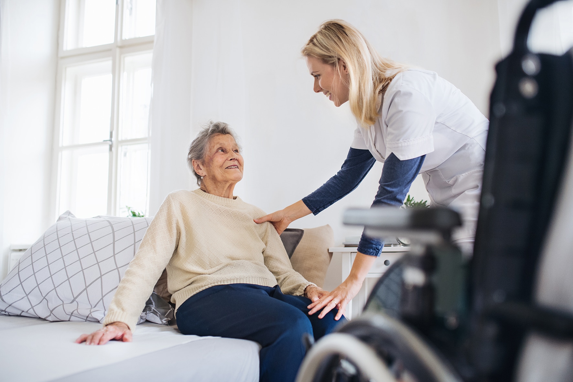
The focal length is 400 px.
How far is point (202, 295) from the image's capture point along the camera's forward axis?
1337mm

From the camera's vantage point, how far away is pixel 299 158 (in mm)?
2609

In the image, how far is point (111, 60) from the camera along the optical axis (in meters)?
3.46

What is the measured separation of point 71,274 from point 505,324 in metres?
1.56

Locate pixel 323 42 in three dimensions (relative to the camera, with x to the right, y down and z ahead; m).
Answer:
(0.13, -0.50, 1.35)

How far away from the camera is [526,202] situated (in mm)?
445

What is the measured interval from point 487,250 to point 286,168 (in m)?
2.20

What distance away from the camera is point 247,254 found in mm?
1538

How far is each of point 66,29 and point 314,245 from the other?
3224 millimetres

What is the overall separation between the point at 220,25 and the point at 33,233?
2.27 m

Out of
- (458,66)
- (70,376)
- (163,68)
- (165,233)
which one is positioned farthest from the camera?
(163,68)

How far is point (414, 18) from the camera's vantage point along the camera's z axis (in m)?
2.48

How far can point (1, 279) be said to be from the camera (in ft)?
9.75

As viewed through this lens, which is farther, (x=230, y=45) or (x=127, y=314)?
(x=230, y=45)

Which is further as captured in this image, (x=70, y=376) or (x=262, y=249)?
(x=262, y=249)

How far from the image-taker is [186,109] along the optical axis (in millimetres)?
2893

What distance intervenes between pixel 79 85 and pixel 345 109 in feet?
8.44

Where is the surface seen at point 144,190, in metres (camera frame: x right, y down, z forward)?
(-1.17, -0.01, 3.29)

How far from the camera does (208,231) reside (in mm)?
1487

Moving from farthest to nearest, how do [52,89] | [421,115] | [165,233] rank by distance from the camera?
[52,89] → [165,233] → [421,115]

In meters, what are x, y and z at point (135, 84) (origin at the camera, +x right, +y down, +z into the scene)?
(-1.28, -0.90, 3.39)

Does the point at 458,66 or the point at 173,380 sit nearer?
the point at 173,380

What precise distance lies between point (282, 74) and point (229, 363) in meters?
2.08
